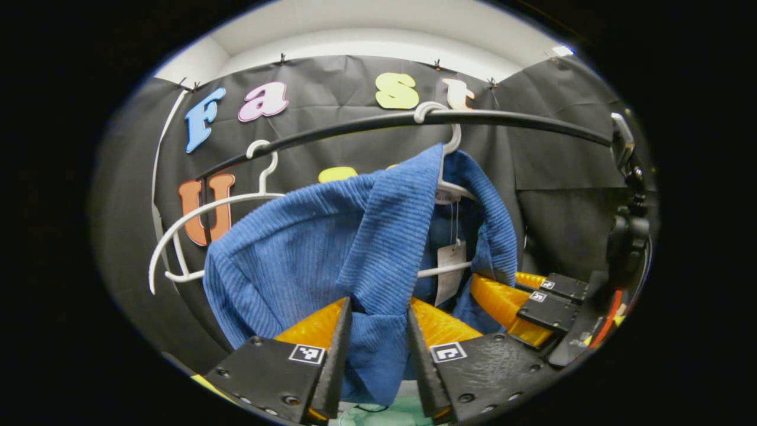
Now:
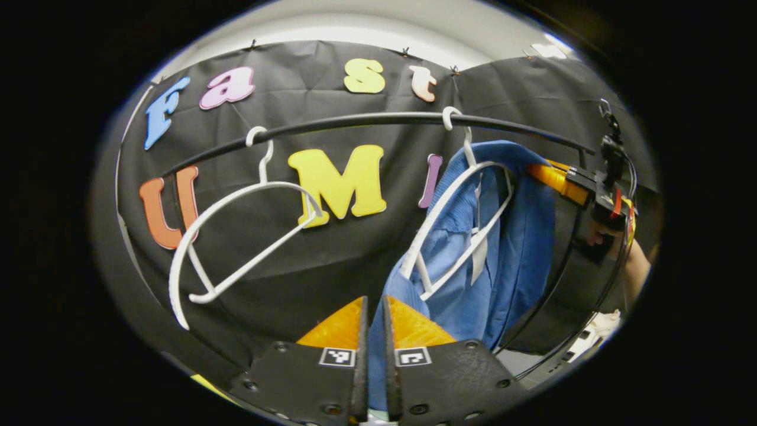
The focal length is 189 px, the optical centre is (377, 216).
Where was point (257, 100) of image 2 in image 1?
[291, 115]
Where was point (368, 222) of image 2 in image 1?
hidden
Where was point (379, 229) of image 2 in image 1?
hidden
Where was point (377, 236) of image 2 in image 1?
hidden
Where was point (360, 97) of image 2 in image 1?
[393, 114]
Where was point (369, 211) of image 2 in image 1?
hidden
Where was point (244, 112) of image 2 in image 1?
[279, 126]
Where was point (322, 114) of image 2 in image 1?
hidden
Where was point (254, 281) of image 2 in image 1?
hidden
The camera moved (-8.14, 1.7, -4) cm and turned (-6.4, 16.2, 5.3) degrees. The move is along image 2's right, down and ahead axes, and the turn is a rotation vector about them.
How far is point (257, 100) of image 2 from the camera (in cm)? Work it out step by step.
Match in image 1: (291, 115)
Lens distortion: too large to triangulate
Estimated depth ≈ 41.8 cm
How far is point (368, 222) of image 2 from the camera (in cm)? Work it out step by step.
Match in image 1: hidden, so can't triangulate
Estimated depth ≈ 68.7 cm
